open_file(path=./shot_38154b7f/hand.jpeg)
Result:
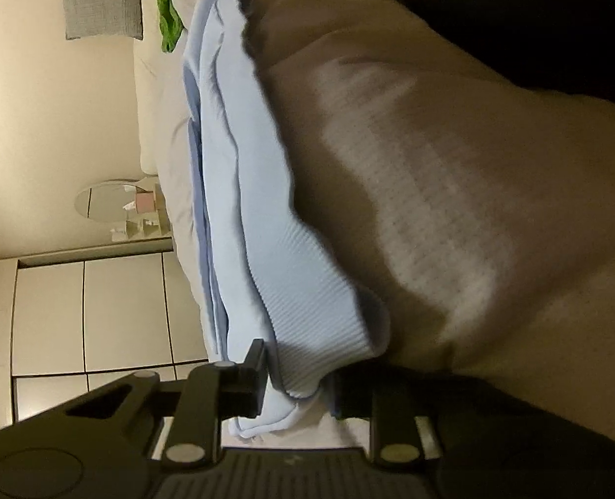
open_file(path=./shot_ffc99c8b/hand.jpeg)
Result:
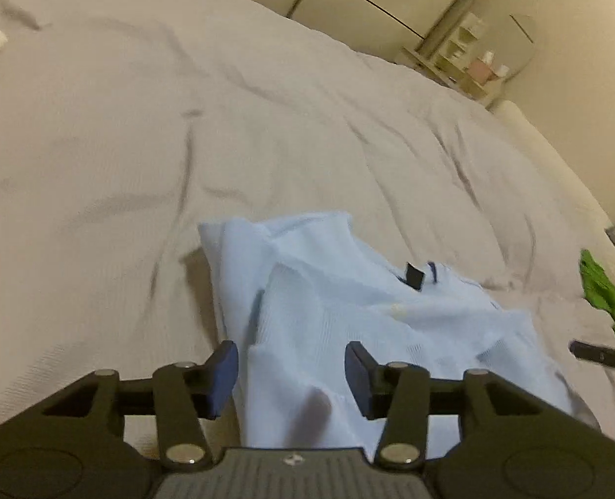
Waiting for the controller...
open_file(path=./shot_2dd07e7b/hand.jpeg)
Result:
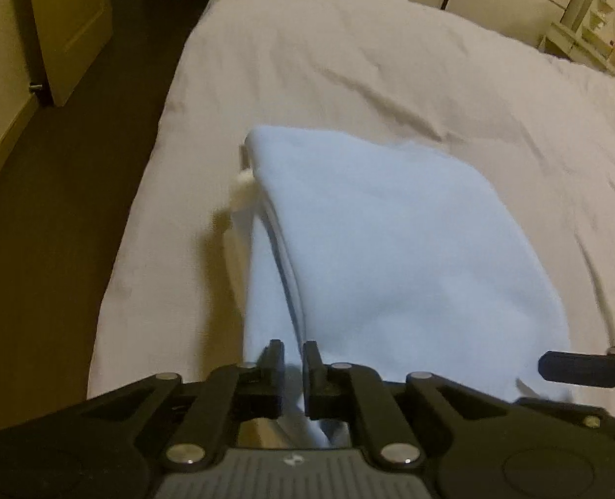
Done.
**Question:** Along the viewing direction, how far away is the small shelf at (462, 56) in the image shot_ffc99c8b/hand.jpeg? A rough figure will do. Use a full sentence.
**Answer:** The estimated depth of the small shelf at (462, 56) in the image shot_ffc99c8b/hand.jpeg from the camera is 1.6 m.

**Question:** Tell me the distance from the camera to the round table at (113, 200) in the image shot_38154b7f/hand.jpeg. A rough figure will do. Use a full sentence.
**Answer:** The depth of the round table at (113, 200) in the image shot_38154b7f/hand.jpeg is 2.0 m.

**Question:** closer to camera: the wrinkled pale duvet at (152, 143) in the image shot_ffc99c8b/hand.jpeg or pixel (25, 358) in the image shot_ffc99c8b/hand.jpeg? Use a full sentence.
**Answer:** Comparing the wrinkled pale duvet at (152, 143) in the image shot_ffc99c8b/hand.jpeg with pixel (25, 358) in the image shot_ffc99c8b/hand.jpeg, the nearer to the camera is pixel (25, 358) in the image shot_ffc99c8b/hand.jpeg.

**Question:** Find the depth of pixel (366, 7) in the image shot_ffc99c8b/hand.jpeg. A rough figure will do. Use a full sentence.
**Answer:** From where the picture was taken, pixel (366, 7) in the image shot_ffc99c8b/hand.jpeg is about 1.5 m away.

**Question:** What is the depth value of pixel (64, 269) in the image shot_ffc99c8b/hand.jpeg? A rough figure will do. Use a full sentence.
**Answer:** Pixel (64, 269) in the image shot_ffc99c8b/hand.jpeg lies at roughly 0.2 m from the camera.

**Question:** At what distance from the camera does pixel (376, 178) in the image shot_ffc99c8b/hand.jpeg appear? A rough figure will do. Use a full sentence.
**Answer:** The depth at pixel (376, 178) in the image shot_ffc99c8b/hand.jpeg is 0.5 m.

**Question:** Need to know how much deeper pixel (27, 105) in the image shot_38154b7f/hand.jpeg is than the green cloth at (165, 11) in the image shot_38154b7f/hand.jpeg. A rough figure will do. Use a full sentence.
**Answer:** The additional distance from the camera to pixel (27, 105) in the image shot_38154b7f/hand.jpeg, beyond the green cloth at (165, 11) in the image shot_38154b7f/hand.jpeg, is 0.5 m.

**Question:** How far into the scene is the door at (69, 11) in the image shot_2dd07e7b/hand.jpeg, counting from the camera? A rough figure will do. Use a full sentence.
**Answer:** The range from the camera to the door at (69, 11) in the image shot_2dd07e7b/hand.jpeg is 1.1 m.

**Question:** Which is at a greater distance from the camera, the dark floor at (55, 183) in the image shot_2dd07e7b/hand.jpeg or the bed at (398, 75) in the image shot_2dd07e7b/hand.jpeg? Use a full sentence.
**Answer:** Comparing the dark floor at (55, 183) in the image shot_2dd07e7b/hand.jpeg with the bed at (398, 75) in the image shot_2dd07e7b/hand.jpeg, the object at greater depth is the dark floor.

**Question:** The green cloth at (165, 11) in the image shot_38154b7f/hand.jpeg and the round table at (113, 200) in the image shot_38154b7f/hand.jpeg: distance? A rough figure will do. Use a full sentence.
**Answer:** The 3D distance between the green cloth at (165, 11) in the image shot_38154b7f/hand.jpeg and the round table at (113, 200) in the image shot_38154b7f/hand.jpeg comes to 1.4 m.

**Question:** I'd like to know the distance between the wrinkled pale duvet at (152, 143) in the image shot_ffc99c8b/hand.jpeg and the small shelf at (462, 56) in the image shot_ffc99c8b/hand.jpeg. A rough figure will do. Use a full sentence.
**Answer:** A straight line from the wrinkled pale duvet at (152, 143) in the image shot_ffc99c8b/hand.jpeg to the small shelf at (462, 56) in the image shot_ffc99c8b/hand.jpeg would be 1.8 m long.

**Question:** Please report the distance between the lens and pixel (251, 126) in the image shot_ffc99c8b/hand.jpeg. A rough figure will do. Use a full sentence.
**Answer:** The estimated depth of pixel (251, 126) in the image shot_ffc99c8b/hand.jpeg from the camera is 0.5 m.

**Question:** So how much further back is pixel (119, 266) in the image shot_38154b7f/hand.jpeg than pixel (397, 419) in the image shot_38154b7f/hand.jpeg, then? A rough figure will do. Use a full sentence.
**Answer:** The depth offset of pixel (119, 266) in the image shot_38154b7f/hand.jpeg relative to pixel (397, 419) in the image shot_38154b7f/hand.jpeg is 2.0 m.

